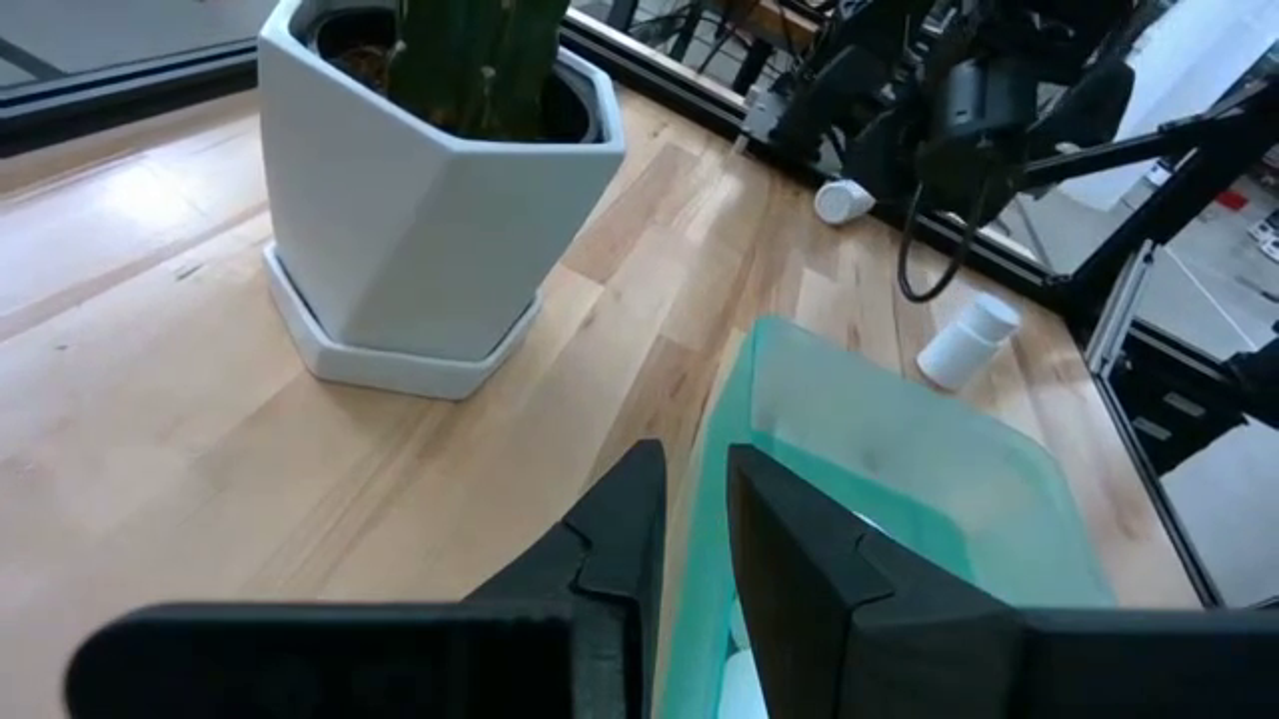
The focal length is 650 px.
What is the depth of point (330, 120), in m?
0.210
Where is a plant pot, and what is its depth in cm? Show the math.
Pixel: (428, 218)
Opposite edges: (266, 175), (577, 226)
Size in the image = √((577 - 266)² + (226 - 175)²) = 315 px
Real size ≈ 11.9 cm
Depth = focal length × real size / size in the image = 650 × 11.9 / 315 = 24.6 cm
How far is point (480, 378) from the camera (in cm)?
30.5
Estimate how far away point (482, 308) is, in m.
0.278
